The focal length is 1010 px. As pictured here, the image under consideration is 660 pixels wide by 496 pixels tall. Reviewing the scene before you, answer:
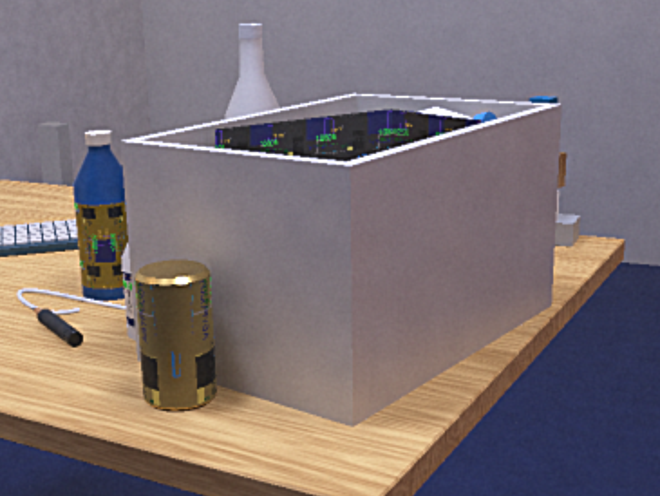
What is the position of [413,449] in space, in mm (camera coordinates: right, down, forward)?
(65, 159, 802)

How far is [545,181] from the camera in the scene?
1.075m

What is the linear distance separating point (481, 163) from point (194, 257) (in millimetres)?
281

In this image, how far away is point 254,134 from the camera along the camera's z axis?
98.0cm

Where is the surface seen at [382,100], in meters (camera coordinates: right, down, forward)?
(0.060, -0.171, 1.192)

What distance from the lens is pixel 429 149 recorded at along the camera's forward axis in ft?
2.874

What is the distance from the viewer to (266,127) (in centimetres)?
97.1

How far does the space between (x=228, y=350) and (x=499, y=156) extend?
318 mm

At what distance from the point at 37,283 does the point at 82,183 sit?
7.04 inches

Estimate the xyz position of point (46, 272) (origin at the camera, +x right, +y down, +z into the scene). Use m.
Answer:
(-0.371, 0.032, 1.295)

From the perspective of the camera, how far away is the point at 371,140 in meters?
0.900

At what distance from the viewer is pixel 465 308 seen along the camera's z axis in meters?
0.973

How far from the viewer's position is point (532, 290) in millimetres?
1090

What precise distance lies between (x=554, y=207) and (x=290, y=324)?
0.381m

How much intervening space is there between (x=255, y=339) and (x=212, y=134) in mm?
240

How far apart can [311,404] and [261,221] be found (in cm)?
16.2

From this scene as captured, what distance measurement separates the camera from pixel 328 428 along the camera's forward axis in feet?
2.757

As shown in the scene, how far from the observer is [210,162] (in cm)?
87.0
